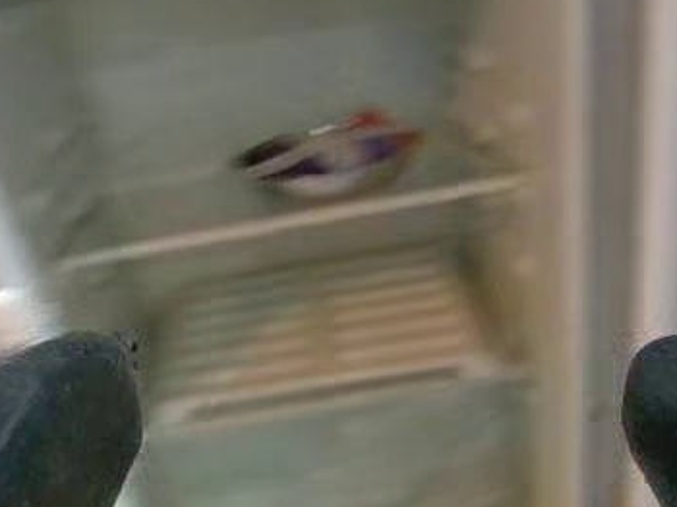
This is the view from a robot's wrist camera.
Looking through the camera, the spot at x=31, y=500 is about 2.7 in away.
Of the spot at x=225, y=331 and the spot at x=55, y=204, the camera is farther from the spot at x=225, y=331.
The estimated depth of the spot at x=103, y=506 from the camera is 3.6 in.
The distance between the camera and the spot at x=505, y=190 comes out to 25.4 in.
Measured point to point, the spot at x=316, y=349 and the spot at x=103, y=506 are 25.4 in apart.
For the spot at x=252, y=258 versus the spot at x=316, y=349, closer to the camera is the spot at x=316, y=349.
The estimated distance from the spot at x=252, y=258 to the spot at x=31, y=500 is 31.9 in.
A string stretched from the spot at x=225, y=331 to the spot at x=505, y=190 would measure 12.2 in.
